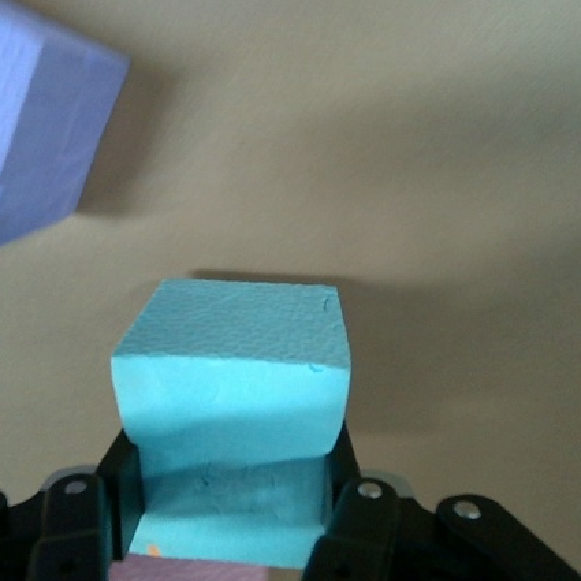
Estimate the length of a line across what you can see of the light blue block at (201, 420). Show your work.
True size ~ 5.5 cm
Edges: (121, 416), (340, 428)
Size in pixels = sqrt((340 - 121)**2 + (428 - 416)**2) = 219 px
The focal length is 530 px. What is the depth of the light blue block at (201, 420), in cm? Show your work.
Depth = focal length * true size / size in pixels = 530 * 5.5 / 219 = 13.3 cm
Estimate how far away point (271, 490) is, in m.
0.136
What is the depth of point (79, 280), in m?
0.200
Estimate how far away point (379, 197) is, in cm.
18.6
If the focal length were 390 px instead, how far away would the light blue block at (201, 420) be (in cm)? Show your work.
Depth = focal length * true size / size in pixels = 390 * 5.5 / 219 = 9.8 cm
